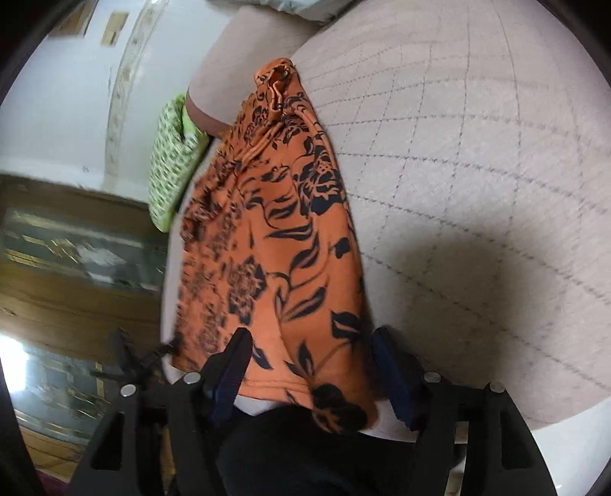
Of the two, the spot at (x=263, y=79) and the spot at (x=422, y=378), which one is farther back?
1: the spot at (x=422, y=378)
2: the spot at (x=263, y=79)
2

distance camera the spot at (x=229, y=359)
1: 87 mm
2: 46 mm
1

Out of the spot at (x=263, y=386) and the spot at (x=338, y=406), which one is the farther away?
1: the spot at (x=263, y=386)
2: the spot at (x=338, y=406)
1

